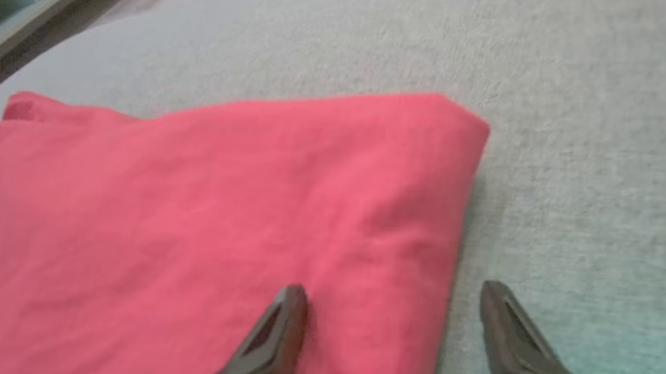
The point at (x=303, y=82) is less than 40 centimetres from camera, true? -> yes
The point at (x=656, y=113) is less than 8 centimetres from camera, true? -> no
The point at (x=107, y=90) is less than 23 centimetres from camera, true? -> no
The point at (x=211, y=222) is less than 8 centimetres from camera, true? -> no
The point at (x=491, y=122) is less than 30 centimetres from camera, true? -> yes
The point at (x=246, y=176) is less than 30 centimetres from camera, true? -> yes
